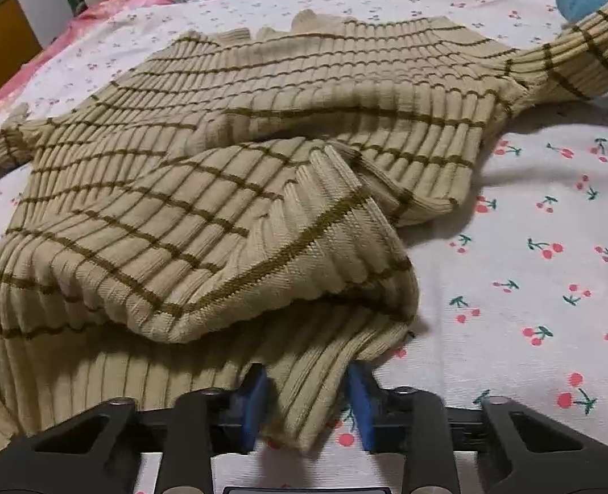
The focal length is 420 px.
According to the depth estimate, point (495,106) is 0.222 metres from the camera.
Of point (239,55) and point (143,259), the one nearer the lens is point (143,259).
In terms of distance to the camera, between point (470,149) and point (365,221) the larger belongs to point (470,149).
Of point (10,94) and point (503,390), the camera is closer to point (503,390).
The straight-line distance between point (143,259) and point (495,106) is 0.207 metres.
